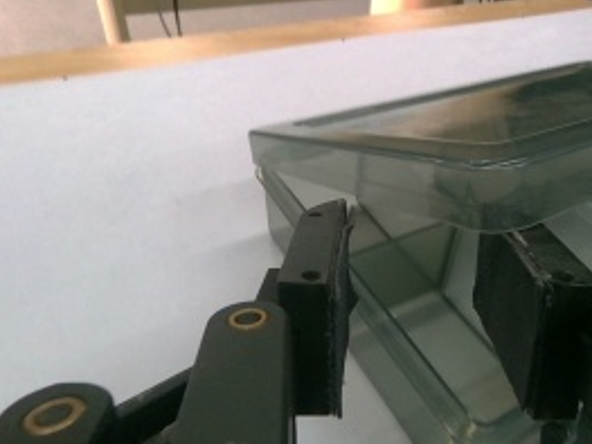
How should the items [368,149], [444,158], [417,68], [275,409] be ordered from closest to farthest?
[275,409] < [444,158] < [368,149] < [417,68]

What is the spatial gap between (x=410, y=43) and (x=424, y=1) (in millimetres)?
1594

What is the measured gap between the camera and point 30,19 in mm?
2414

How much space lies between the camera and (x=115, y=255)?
21.3 centimetres

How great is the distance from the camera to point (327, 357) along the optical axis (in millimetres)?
79

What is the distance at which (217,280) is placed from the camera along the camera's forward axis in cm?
20.1

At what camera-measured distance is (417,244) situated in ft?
0.568

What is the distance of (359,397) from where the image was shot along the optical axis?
0.523 ft

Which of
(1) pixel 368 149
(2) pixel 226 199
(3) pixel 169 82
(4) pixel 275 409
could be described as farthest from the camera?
(3) pixel 169 82

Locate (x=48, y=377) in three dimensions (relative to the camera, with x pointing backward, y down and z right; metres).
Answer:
(-0.171, 0.051, -0.080)

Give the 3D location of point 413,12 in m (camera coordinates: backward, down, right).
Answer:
(-0.519, -0.225, 0.126)

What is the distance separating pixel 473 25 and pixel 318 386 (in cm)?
44.0

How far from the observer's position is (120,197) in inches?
9.54

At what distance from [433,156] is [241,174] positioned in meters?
0.171

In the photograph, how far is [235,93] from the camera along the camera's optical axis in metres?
0.323

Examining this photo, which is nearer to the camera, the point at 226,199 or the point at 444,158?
the point at 444,158

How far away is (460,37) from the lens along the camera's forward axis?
1.357ft

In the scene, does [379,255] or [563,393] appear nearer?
[563,393]

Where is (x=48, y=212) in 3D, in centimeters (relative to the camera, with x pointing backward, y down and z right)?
(-23.5, -0.4, -10.9)

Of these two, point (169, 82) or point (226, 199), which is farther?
point (169, 82)

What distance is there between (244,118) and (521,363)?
0.806ft

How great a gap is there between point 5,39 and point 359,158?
2542 millimetres

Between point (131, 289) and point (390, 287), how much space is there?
100 millimetres
